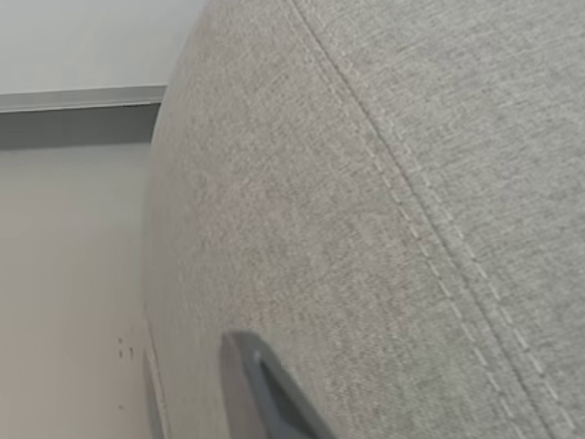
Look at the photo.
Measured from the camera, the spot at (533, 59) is 8.7 inches away.
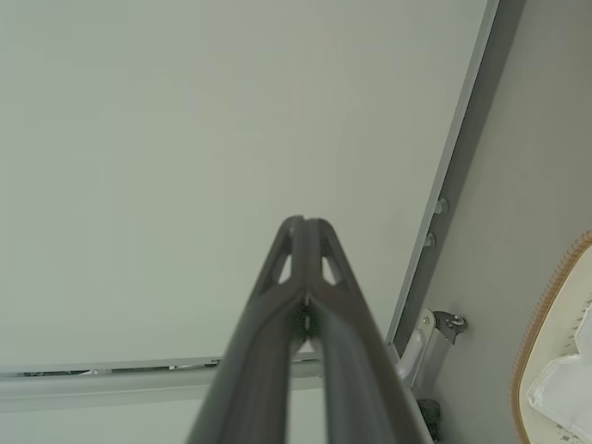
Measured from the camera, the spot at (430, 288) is 38.9 inches away.
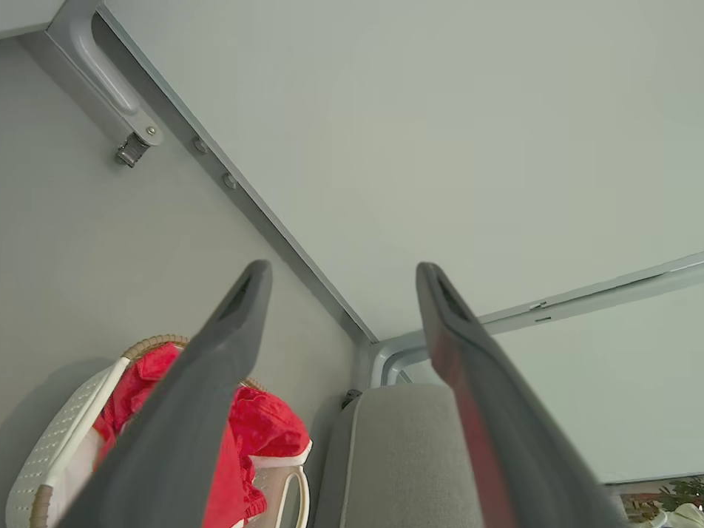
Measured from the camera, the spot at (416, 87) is 22.4 inches away.
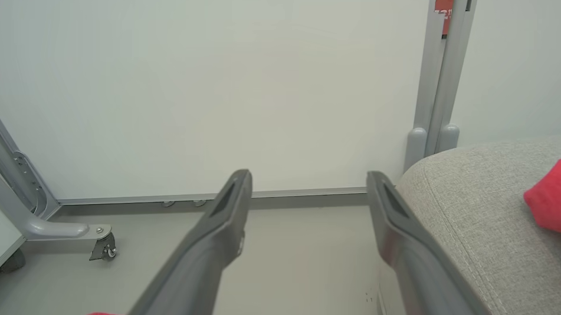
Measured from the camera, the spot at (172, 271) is 2.8 inches away.
